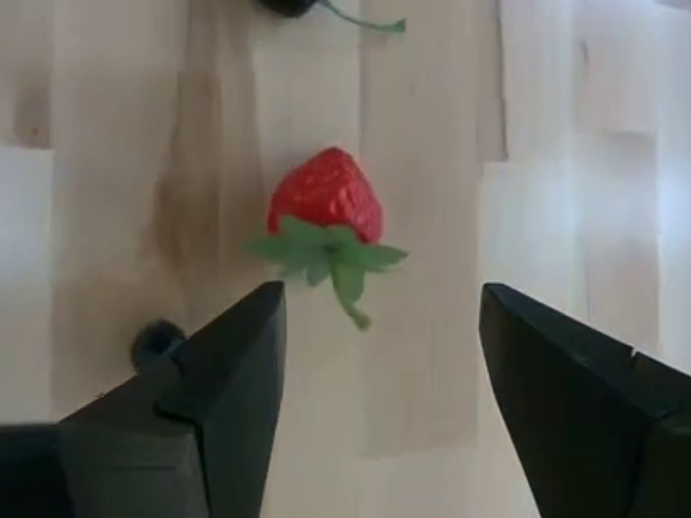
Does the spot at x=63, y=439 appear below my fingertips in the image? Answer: Yes.
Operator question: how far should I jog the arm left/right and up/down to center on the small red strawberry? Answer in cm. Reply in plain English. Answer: 1.6 centimetres to the left and 0.1 centimetres up, roughly.
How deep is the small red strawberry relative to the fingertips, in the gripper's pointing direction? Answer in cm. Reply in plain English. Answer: 3.3 centimetres along the approach axis.
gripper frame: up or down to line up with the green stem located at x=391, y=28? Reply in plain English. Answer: In the end effector's frame, the vertical direction toward the green stem located at x=391, y=28 is up.
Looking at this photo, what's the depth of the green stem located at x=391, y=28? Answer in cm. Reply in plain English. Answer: Roughly 18.3 centimetres from the viewpoint.
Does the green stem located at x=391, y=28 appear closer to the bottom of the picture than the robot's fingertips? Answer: No.
